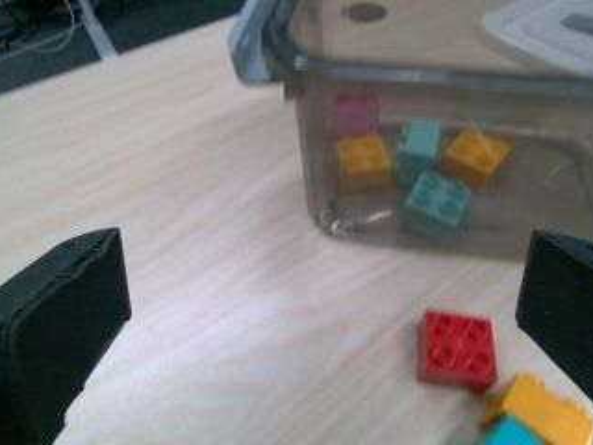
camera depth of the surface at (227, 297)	23.4 cm.
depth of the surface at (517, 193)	19.1 cm.
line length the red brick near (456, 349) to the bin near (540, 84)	11.9 cm.
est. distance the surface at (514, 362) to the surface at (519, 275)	5.5 cm.
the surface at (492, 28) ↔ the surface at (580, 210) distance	17.0 cm.
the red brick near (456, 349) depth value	19.1 cm.
